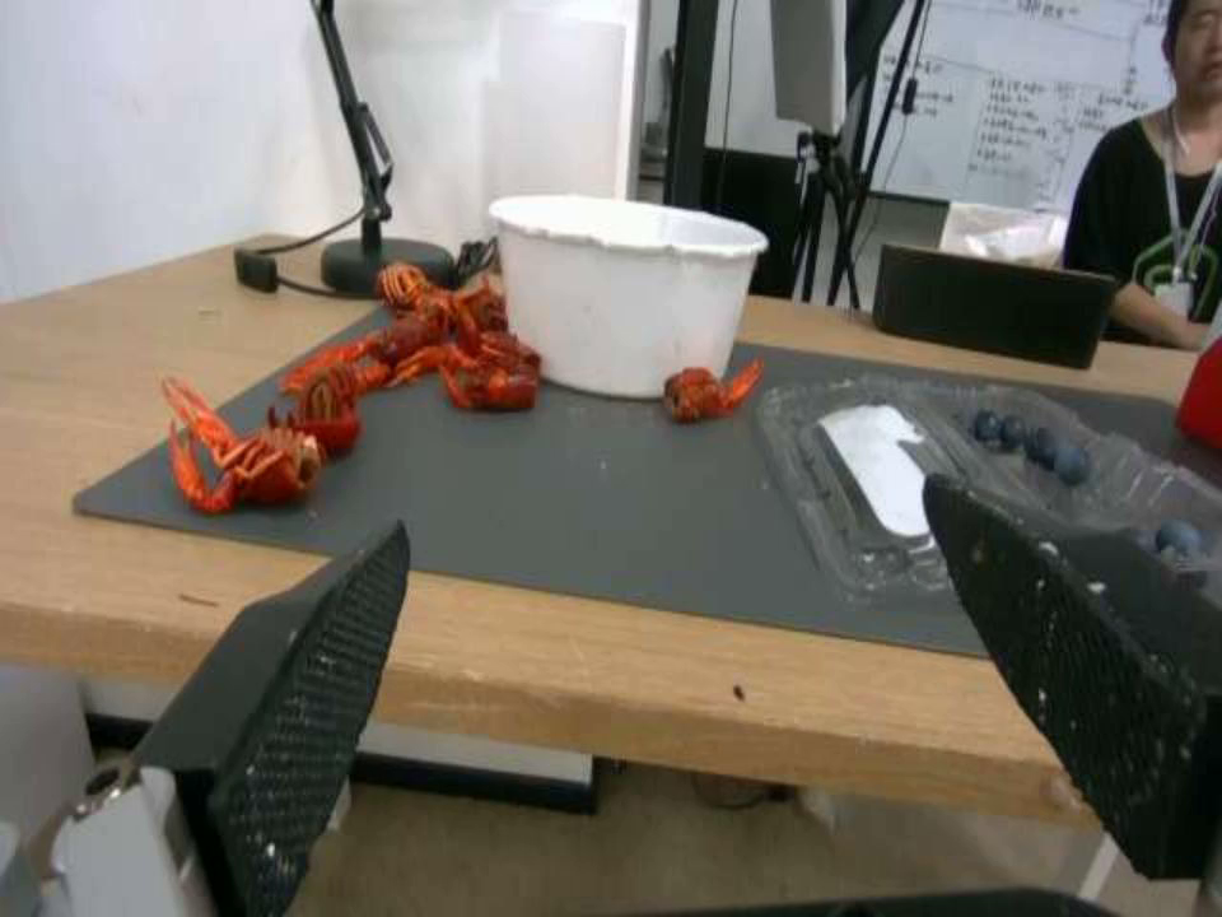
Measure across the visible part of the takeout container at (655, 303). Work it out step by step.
Real size: about 17.9 cm
Edge pixels: (505, 280), (740, 316)
Size in the image = sqrt((740 - 505)^2 + (316 - 280)^2) = 238 px
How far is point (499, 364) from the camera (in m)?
0.422
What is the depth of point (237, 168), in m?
0.824
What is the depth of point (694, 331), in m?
0.449
